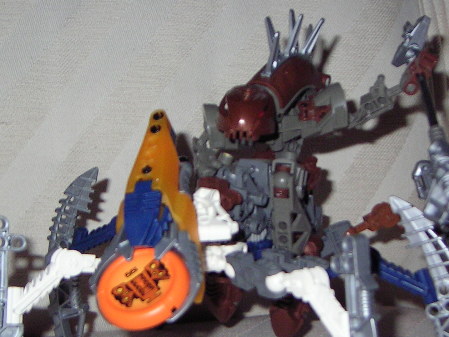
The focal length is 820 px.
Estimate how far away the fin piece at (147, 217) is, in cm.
36.4
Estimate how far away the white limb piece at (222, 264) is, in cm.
40.3
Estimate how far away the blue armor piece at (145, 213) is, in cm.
36.4
